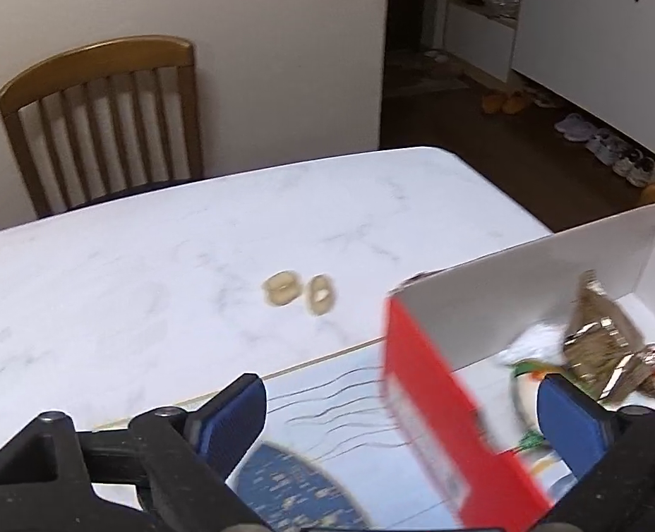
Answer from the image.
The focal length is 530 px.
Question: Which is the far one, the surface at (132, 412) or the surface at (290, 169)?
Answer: The surface at (290, 169)

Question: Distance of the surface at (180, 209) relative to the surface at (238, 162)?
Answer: 33.1 inches

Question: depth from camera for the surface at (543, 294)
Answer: 15.3 inches

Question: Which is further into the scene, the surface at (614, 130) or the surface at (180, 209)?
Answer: The surface at (614, 130)

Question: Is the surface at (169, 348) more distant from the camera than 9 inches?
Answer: Yes

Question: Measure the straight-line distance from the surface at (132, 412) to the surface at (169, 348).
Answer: 2.7 inches

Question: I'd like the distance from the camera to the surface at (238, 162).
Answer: 54.5 inches

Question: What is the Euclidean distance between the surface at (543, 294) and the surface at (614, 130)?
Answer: 85.4 inches

